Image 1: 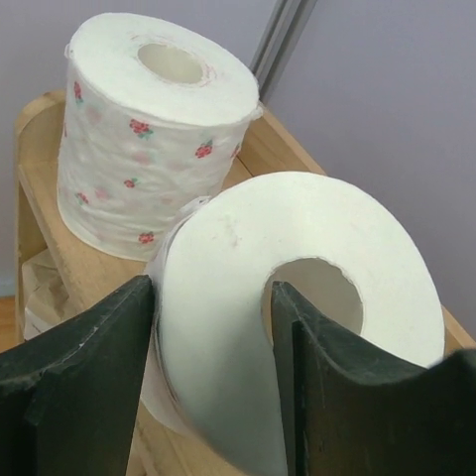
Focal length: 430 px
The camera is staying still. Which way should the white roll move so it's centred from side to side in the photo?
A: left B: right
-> B
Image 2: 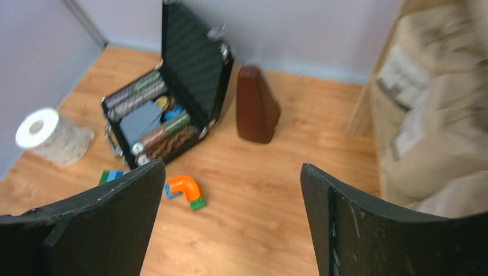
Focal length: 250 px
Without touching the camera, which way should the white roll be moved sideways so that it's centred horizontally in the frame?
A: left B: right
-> B
